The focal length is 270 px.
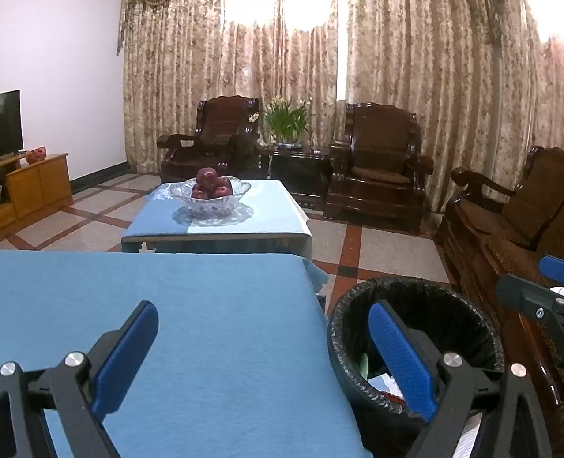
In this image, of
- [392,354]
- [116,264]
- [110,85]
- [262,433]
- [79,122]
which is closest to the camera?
[392,354]

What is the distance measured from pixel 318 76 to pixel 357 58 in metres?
0.46

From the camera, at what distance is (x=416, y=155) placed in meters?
1.89

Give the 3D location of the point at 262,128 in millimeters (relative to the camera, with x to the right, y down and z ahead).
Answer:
(-201, -1105, 2847)

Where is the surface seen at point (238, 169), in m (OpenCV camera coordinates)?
(-0.396, -0.552, 2.463)

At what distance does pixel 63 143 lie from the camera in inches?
94.22

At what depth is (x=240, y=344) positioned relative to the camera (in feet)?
1.33

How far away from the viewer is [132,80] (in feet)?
10.01

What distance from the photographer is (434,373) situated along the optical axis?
6.7cm

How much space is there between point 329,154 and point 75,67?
3.30 meters

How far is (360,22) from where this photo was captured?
2108mm

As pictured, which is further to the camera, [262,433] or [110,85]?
[110,85]

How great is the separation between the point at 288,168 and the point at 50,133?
2816 millimetres

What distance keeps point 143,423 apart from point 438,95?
306.5 cm

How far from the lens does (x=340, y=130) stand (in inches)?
103.55

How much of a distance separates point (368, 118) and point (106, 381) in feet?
8.98

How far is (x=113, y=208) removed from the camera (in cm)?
226.0

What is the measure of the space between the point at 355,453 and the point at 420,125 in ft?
9.19

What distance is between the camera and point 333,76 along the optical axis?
7.938ft

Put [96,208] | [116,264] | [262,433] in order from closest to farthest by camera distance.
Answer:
[262,433] → [116,264] → [96,208]

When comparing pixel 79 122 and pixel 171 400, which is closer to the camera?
pixel 171 400

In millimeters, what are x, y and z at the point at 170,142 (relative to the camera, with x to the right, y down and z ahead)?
(-1084, -853, 2417)

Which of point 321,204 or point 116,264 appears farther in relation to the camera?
point 321,204
